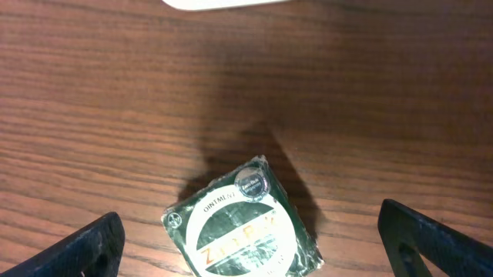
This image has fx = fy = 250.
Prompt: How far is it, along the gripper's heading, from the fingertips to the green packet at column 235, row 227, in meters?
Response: 0.019m in the pointing direction.

